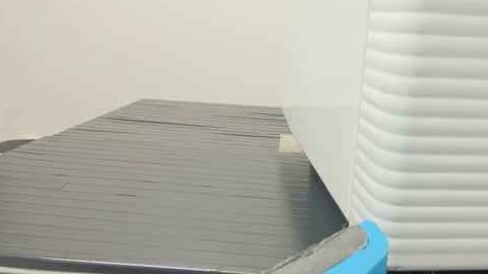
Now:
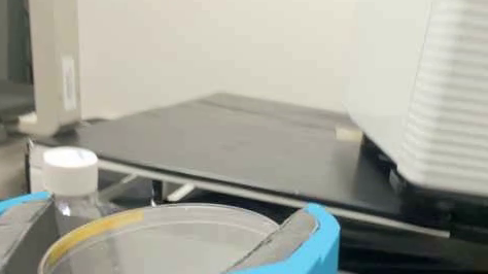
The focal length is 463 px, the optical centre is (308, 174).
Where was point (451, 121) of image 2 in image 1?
[427, 166]
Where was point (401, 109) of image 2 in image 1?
[345, 139]
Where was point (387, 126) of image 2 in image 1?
[330, 157]
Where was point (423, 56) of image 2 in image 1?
[369, 61]
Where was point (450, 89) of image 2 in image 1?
[420, 115]
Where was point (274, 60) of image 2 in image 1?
[198, 56]
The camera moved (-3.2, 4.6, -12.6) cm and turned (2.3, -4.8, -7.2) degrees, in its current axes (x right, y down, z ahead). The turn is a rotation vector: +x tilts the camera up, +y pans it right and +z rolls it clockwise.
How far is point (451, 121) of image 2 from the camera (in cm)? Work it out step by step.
In image 1: (427, 166)
Lens distortion: small
With the camera's turn undone = (427, 166) rotated by (-2.3, 4.8, 7.2) degrees = (468, 202)
Parallax in y = 202 − 121 = 81 px
Pixels from centre = 202 − 174 = 28 px
Depth = (focal length × move down − pixels from centre × move ahead) ÷ parallax = (463 × 4.6 − 28 × (-12.6)) ÷ 81 = (2129.8 − (-352.8)) ÷ 81 = 2482.6 ÷ 81 = 30.6 cm
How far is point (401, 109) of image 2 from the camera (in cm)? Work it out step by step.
In image 1: (345, 139)
Lens distortion: small
With the camera's turn undone = (345, 139) rotated by (-2.3, 4.8, 7.2) degrees = (387, 165)
Parallax in y = 165 − 109 = 56 px
Pixels from centre = 165 − 174 = -9 px
Depth = (focal length × move down − pixels from centre × move ahead) ÷ parallax = (463 × 4.6 − (-9) × (-12.6)) ÷ 56 = (2129.8 − 113.4) ÷ 56 = 2016.4 ÷ 56 = 36.0 cm
